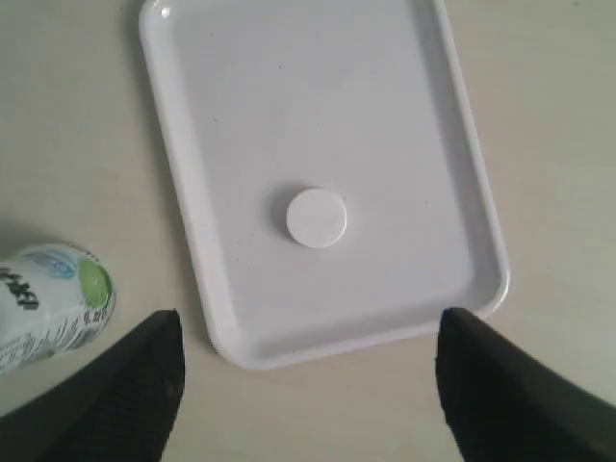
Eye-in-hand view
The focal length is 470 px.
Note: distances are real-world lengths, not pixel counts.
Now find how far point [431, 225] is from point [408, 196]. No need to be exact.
roughly 24 mm
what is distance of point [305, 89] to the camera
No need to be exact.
318 mm or so.
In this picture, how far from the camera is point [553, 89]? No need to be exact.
About 317 mm from the camera.
